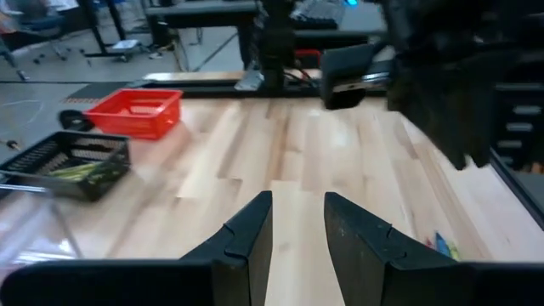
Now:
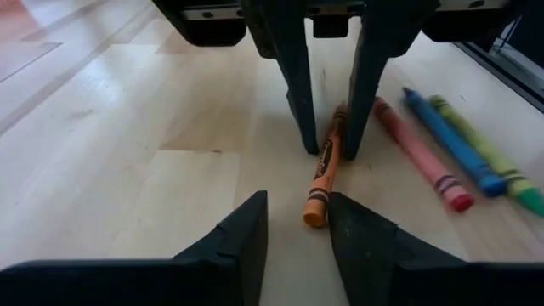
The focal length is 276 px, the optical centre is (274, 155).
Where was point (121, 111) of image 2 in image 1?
[304, 245]
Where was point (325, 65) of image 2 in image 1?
[411, 203]
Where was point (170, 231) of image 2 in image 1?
out of view
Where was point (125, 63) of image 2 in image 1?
[287, 200]
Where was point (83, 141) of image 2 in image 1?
[295, 267]
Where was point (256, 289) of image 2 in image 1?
on the gripper
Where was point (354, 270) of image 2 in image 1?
on the gripper
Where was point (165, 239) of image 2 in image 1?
out of view
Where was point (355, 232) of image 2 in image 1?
on the gripper
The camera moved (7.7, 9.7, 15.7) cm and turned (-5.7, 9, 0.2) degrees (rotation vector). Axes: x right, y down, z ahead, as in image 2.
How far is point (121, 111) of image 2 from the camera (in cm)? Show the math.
In image 1: (304, 245)
Lens distortion: small
Without the rotation = (304, 245) rotated by (5.7, -9, -0.2) degrees = (261, 215)
Shift in x = 261 − 121 = 140 px
Pixels from centre = 261 − 274 = -13 px
Depth = (focal length × move right − pixels from centre × move ahead) ÷ shift = (276 × 7.7 − (-13) × 15.7) ÷ 140 = (2125.2 − (-204.1)) ÷ 140 = 2329.3 ÷ 140 = 16.6 cm
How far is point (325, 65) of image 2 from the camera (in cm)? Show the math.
In image 1: (411, 203)
Lens distortion: small
Without the rotation = (411, 203) rotated by (5.7, -9, -0.2) degrees = (359, 173)
Shift in y = 173 − 65 = 108 px
Pixels from centre = 173 − 155 = 18 px
Depth = (focal length × move down − pixels from centre × move ahead) ÷ shift = (276 × 9.7 − 18 × 15.7) ÷ 108 = (2677.2 − 282.6) ÷ 108 = 2394.6 ÷ 108 = 22.2 cm
